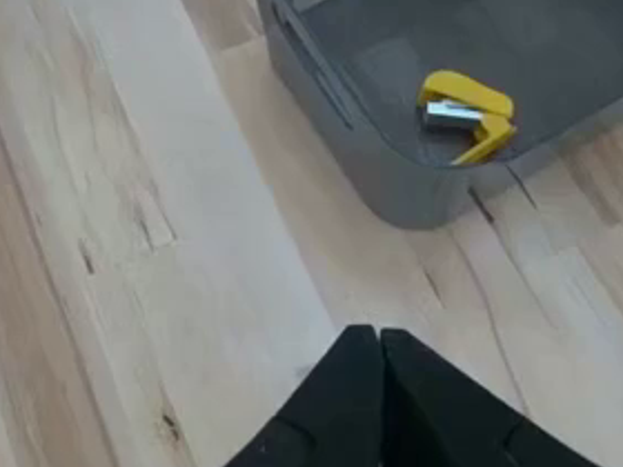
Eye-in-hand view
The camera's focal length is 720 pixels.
- Find the distance between pixel (379, 47) and the camera. I need it in cm. A rough figure will do.
- 34 centimeters.
- Hey, which is nearer the camera, pixel (370, 385) or pixel (515, 34)?
- Pixel (370, 385).
- distance from camera to pixel (303, 143) (cm)? A rough figure will do.
- 32 centimeters.
